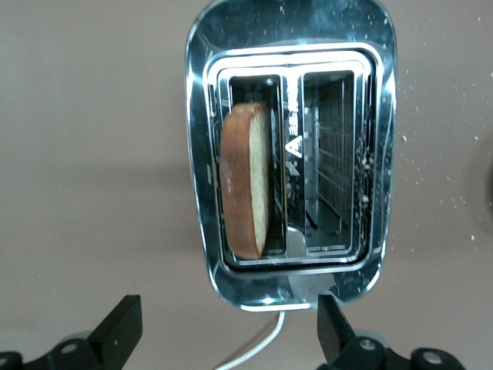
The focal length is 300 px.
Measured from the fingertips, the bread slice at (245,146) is 3.4 inches away.
